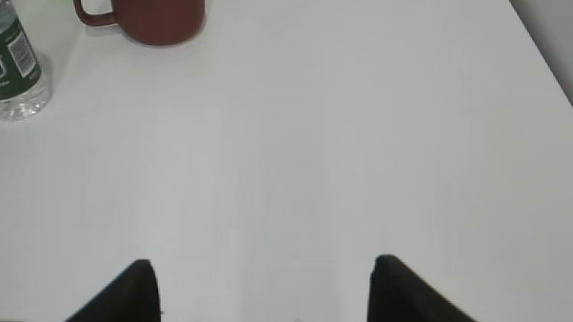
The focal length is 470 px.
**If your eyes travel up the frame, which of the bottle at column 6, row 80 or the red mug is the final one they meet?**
the red mug

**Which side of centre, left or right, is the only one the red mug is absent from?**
right

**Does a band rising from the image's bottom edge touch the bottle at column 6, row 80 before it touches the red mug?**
yes

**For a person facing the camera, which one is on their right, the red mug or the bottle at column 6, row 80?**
the bottle

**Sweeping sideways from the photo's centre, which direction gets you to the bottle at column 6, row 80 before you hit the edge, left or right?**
left

